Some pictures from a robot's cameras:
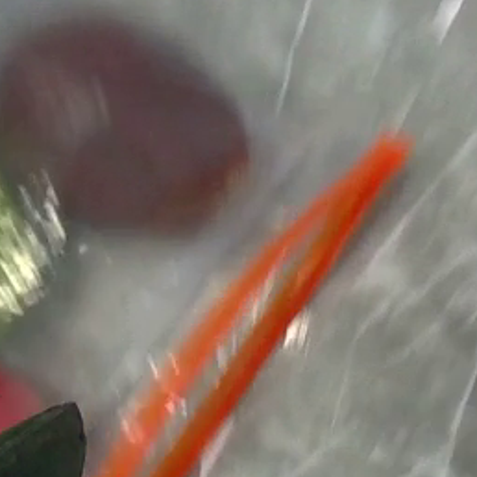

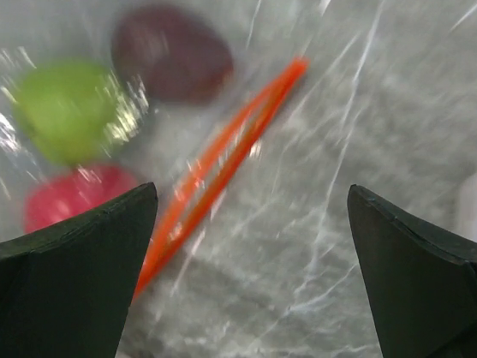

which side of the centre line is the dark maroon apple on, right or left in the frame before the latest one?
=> Left
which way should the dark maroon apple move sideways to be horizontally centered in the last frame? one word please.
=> Right
